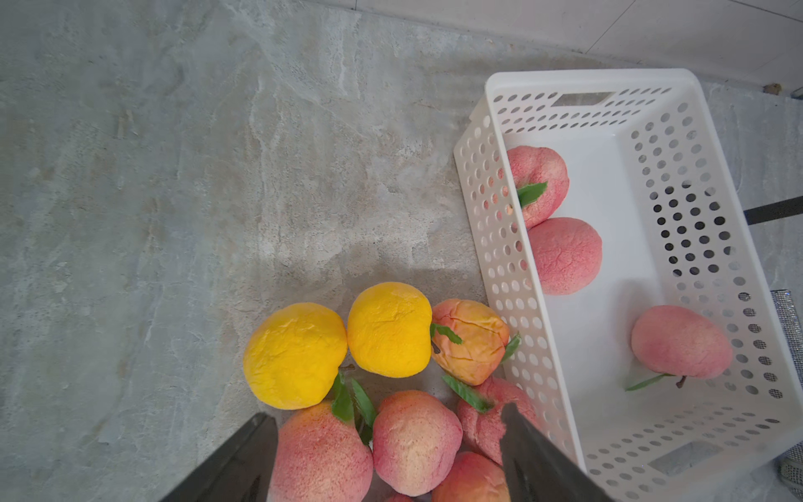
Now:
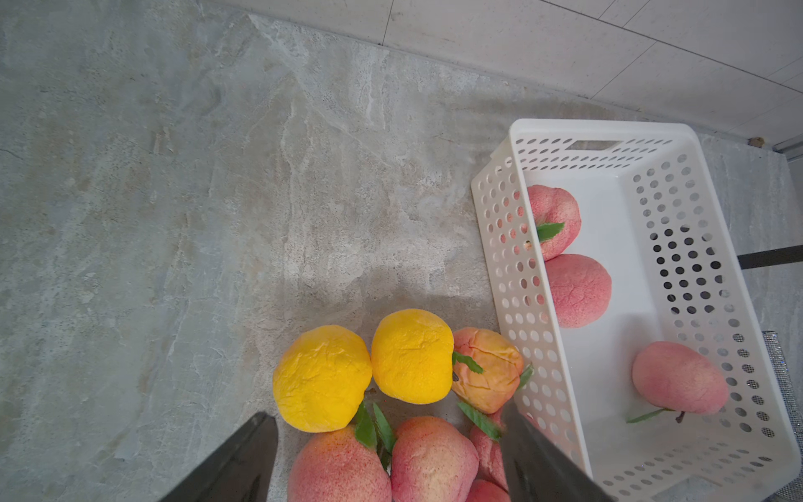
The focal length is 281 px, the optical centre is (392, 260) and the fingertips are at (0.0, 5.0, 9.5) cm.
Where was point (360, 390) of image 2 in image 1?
[333, 365]
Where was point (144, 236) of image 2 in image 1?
[113, 223]
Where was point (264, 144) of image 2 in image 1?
[231, 121]
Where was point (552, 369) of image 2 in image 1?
[538, 337]
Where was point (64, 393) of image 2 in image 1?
[44, 382]
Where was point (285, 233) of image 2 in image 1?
[259, 213]
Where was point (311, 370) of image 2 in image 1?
[278, 346]
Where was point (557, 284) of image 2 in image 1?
[544, 249]
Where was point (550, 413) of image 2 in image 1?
[538, 382]
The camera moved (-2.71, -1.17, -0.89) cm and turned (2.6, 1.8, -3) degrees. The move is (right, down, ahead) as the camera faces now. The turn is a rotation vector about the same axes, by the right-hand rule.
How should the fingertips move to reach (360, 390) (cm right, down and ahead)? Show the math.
Same point in image 1: (333, 365)
Lens distortion: small
With the camera's turn undone = (333, 365) rotated by (-2.6, -1.8, 3) degrees = (317, 377)
Shift in x = 317 - 360 = -43 px
Pixels from centre = 317 - 392 = -75 px
Depth = (focal length * move right - pixels from centre * move ahead) / shift = (281 * (-2.71) - (-75) * (-0.89)) / (-43) = (-761.51 - 66.75) / (-43) = -828.26 / (-43) = 19.3 cm
Right of the camera: about -2.2 cm
Down from the camera: about 8.4 cm
From the fingertips = (right, down, depth) - fingertips = (-2.2, 8.4, 19.3) - (0.0, 5.0, 9.5) = (-2.2, 3.4, 9.8) cm
If I closed now, would that point be between the fingertips? no
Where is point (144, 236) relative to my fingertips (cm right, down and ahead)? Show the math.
Same point in image 1: (113, 223)
Lens distortion: small
With the camera's turn undone = (113, 223) rotated by (-2.6, -1.8, 3) degrees = (99, 220)
Shift in x = 99 - 144 = -45 px
Pixels from centre = 99 - 392 = -293 px
Depth = (focal length * move right - pixels from centre * move ahead) / shift = (281 * (-2.71) - (-293) * (-0.89)) / (-45) = (-761.51 - 260.77) / (-45) = -1022.28 / (-45) = 22.7 cm
Right of the camera = (x - centre x) * depth / focal length = (144 - 392) * 22.7 / 281 = -20.0 cm
Down from the camera = (y - centre y) * depth / focal length = (236 - 260) * 22.7 / 281 = -1.9 cm
From the fingertips = (right, down, depth) - fingertips = (-20.0, -1.9, 22.7) - (0.0, 5.0, 9.5) = (-20.0, -6.9, 13.2) cm
If I closed now, would that point be between the fingertips? no
